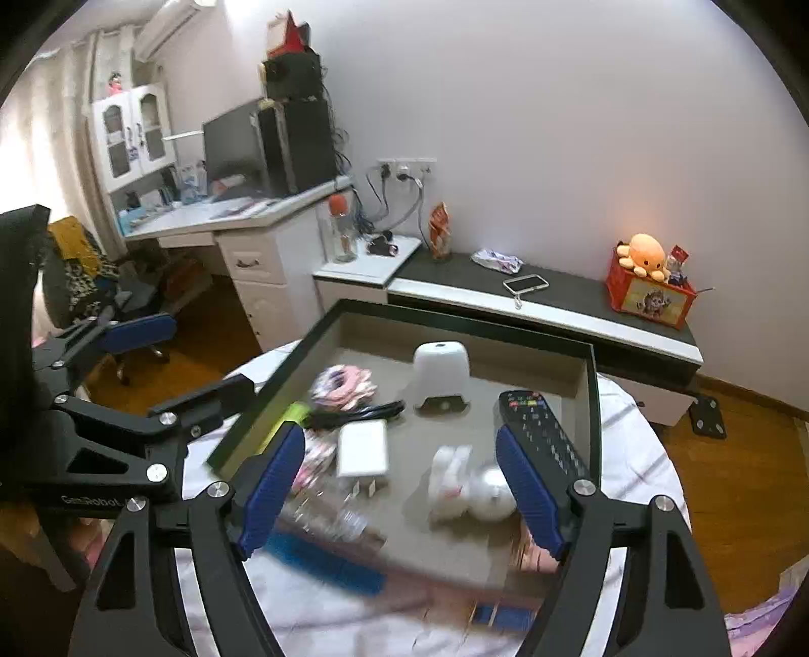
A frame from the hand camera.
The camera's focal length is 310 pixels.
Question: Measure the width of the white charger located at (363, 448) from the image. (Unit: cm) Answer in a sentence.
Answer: A gripper closing on the white charger located at (363, 448) needs an opening of about 4.0 cm.

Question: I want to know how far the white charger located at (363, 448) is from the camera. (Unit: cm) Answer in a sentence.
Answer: The range from the camera to the white charger located at (363, 448) is 24.0 cm.

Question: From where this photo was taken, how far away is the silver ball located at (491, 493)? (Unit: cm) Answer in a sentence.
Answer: The depth of the silver ball located at (491, 493) is 18.3 cm.

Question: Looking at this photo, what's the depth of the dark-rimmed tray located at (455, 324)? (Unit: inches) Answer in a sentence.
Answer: From the lens, the dark-rimmed tray located at (455, 324) is about 12.3 in away.

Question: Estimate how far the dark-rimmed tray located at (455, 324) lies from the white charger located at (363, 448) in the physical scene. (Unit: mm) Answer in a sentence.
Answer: distance from the white charger located at (363, 448) to the dark-rimmed tray located at (455, 324) is roughly 154 mm

